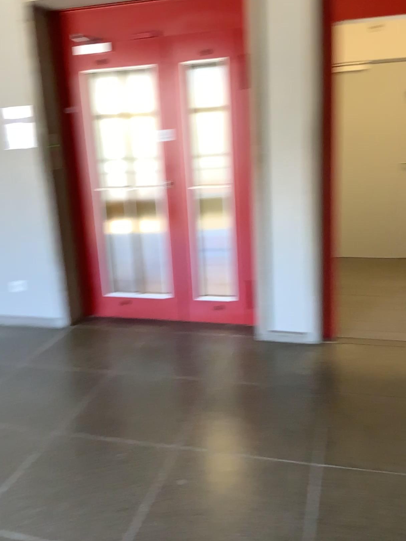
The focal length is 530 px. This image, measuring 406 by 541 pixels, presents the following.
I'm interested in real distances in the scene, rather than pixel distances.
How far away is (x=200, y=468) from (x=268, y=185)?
1.87 m

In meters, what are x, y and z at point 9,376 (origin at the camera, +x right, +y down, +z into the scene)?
(-1.25, 0.68, 3.49)

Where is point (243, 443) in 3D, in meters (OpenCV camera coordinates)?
(0.19, 0.84, 2.63)

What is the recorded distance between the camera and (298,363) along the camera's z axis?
3432 millimetres

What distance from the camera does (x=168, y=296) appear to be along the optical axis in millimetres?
4271

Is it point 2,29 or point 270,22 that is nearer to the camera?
point 270,22

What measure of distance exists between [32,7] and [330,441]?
3376mm

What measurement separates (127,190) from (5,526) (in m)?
2.54

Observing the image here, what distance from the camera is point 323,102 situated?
3281 mm

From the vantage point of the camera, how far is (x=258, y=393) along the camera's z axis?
3087 mm

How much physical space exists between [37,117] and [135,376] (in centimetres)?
200

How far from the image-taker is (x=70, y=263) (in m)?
4.30

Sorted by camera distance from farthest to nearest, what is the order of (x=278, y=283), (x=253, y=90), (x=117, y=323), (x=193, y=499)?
(x=117, y=323)
(x=278, y=283)
(x=253, y=90)
(x=193, y=499)

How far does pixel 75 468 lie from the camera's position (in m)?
2.50

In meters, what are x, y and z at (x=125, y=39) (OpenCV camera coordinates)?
(-0.56, -1.66, 3.78)

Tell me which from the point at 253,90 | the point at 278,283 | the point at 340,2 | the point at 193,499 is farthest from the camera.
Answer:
the point at 278,283

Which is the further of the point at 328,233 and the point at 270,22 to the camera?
the point at 328,233

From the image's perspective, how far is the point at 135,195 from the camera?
4.11 m

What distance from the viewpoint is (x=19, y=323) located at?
14.6 ft

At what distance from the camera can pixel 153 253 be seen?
4196 mm

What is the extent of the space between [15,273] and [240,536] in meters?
2.99

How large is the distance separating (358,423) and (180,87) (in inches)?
98.6

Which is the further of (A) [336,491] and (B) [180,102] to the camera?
(B) [180,102]
